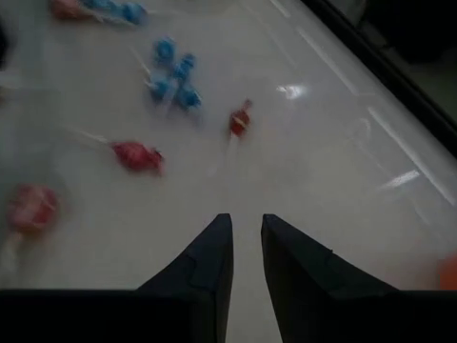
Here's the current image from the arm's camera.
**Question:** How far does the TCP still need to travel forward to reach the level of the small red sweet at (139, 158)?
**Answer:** 0.134 m more.

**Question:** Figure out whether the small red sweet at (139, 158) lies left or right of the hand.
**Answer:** It's left for the small red sweet at (139, 158).

